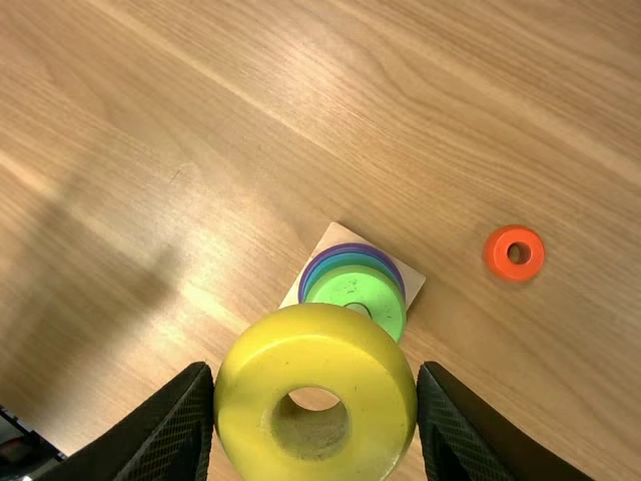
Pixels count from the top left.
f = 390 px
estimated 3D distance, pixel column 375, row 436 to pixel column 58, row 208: 35.5 cm.
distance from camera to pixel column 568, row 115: 30.6 cm.
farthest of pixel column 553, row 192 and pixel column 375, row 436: Pixel column 553, row 192.
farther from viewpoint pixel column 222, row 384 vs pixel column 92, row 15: Pixel column 92, row 15.
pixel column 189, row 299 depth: 32.8 cm.
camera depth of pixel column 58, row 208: 33.9 cm.
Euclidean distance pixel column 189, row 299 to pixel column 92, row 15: 26.6 cm.
